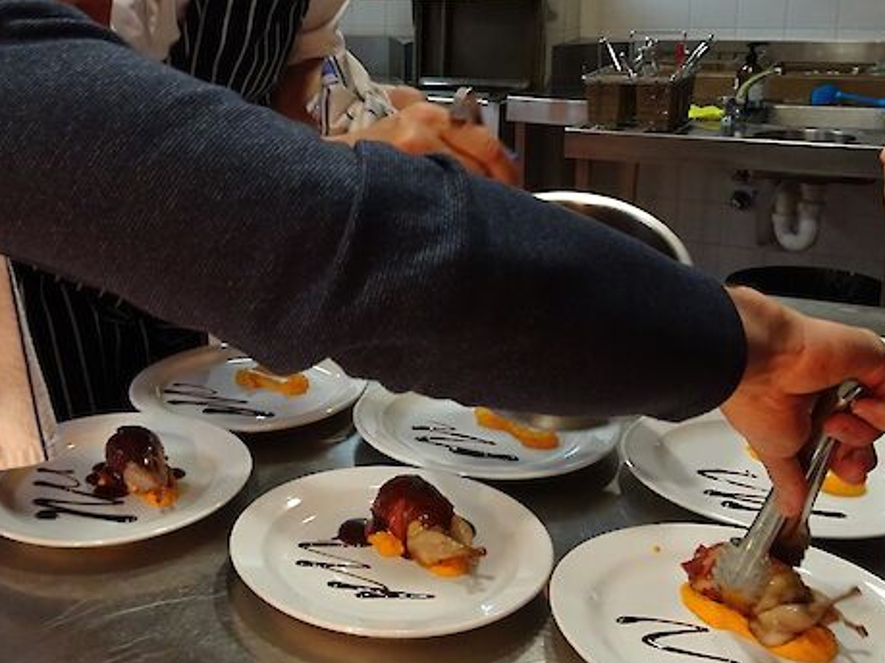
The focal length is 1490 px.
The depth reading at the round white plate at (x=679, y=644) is 0.993 metres.
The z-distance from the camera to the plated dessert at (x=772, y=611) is 0.985 metres.
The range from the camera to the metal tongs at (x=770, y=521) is 0.998 metres.
